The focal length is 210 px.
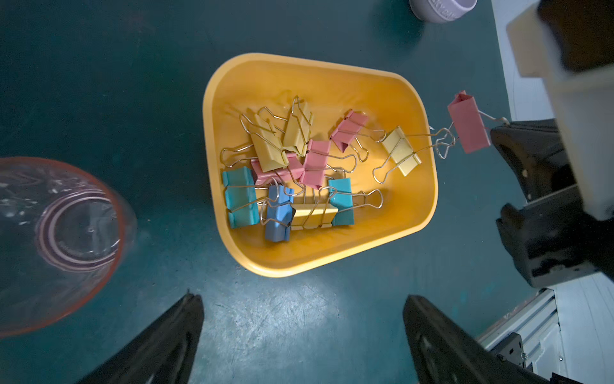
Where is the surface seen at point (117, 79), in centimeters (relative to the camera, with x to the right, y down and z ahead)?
(-15.6, -8.3, 18.0)

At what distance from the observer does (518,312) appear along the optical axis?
43.0 centimetres

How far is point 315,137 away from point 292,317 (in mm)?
188

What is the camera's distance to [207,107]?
14.8cm

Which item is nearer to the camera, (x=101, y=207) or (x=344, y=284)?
(x=101, y=207)

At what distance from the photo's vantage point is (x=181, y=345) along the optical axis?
0.083 meters

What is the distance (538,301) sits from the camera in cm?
47.0

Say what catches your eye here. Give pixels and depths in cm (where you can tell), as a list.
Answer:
- binder clips (292, 176): 20.6 cm
- clear glass (59, 233)
- storage box (332, 79): 21.6 cm

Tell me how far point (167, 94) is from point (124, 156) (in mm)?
62

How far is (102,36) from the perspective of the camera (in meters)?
0.178

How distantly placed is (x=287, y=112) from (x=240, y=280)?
0.170 m

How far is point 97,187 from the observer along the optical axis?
110 mm

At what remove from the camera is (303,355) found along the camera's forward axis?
0.229 m

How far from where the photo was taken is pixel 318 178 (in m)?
0.233

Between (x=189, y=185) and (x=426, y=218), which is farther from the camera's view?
(x=426, y=218)

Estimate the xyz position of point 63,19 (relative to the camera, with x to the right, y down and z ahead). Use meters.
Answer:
(-0.189, -0.122, 0.169)

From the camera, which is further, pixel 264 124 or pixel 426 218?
pixel 426 218

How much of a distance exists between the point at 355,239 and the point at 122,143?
0.722 feet
